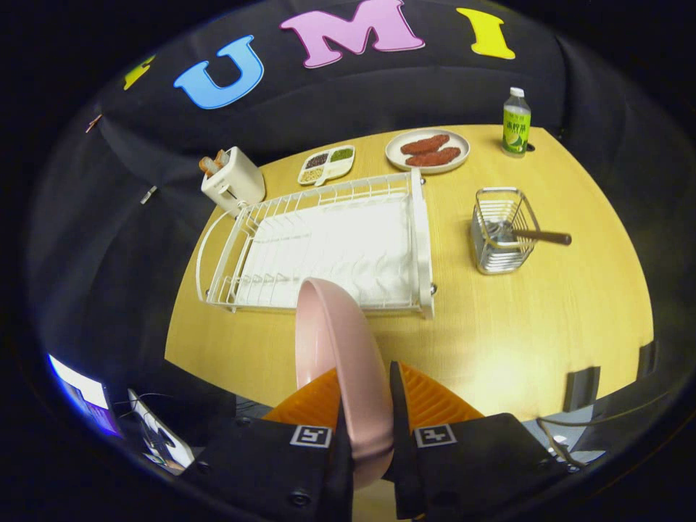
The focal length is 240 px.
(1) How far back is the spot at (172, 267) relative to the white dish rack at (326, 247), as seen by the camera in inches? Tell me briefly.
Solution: 16.8 inches, approximately.
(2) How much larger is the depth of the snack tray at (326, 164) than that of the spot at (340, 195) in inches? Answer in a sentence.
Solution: The snack tray at (326, 164) is farther by 3.0 inches.
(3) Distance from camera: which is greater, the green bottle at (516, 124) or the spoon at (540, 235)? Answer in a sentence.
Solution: The green bottle is deeper.
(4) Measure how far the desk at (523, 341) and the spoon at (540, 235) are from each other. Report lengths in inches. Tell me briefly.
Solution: 6.3 inches
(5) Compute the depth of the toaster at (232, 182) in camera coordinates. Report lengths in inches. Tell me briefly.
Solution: About 20.0 inches from the camera.
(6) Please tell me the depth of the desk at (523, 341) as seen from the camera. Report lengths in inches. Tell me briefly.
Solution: 9.1 inches, roughly.
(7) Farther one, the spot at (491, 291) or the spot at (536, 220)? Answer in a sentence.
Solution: The spot at (491, 291) is further away.
